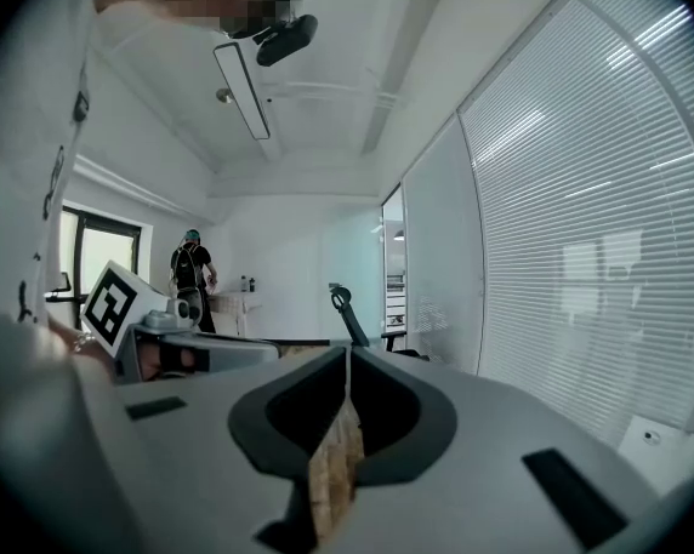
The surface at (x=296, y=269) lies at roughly 9.1 ft from the camera.
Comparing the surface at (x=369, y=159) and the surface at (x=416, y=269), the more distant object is the surface at (x=369, y=159).
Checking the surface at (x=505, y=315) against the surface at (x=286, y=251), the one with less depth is the surface at (x=505, y=315).
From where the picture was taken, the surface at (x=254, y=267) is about 8.8 ft away.
